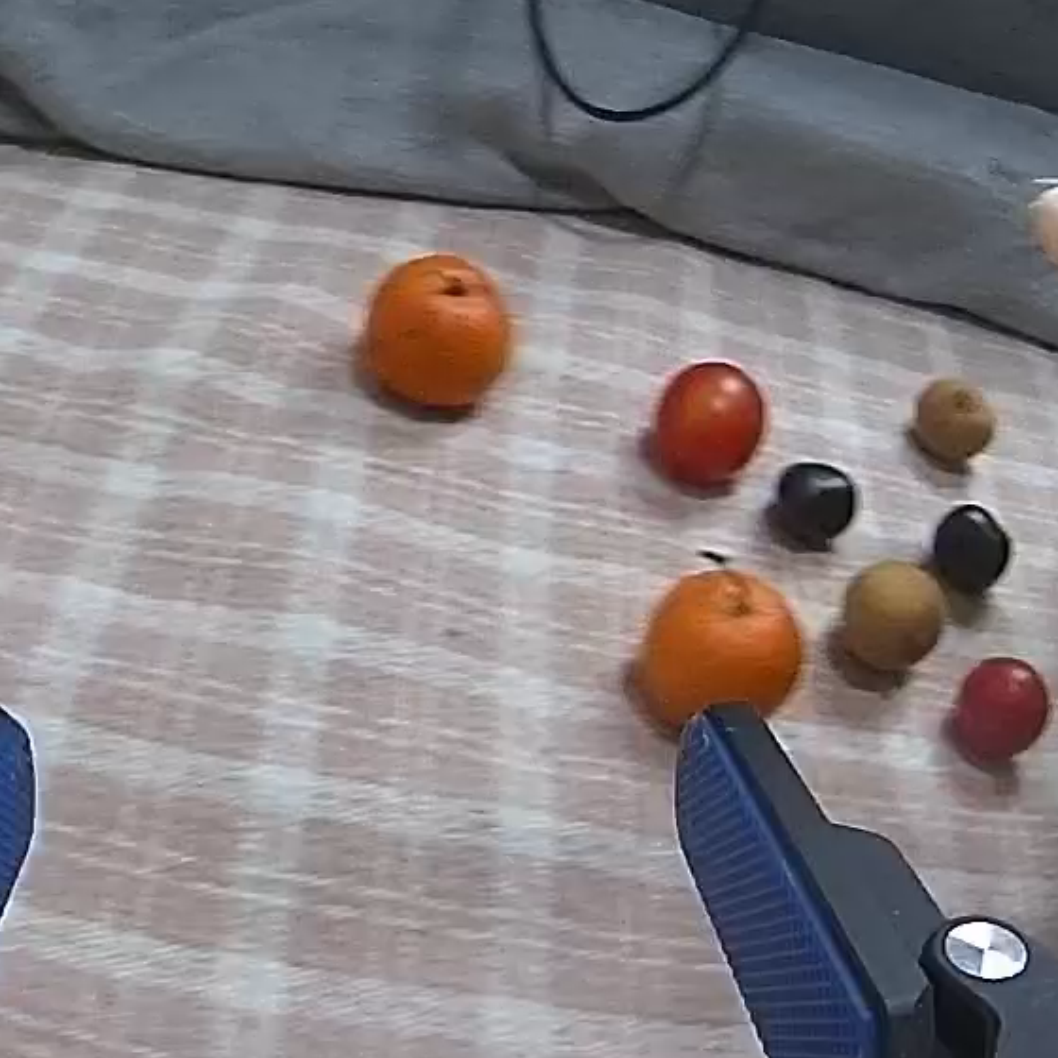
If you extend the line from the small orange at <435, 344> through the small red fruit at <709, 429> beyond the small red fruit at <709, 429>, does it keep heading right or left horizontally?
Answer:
right
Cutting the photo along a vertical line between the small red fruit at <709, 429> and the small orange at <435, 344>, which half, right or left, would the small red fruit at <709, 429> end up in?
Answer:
right
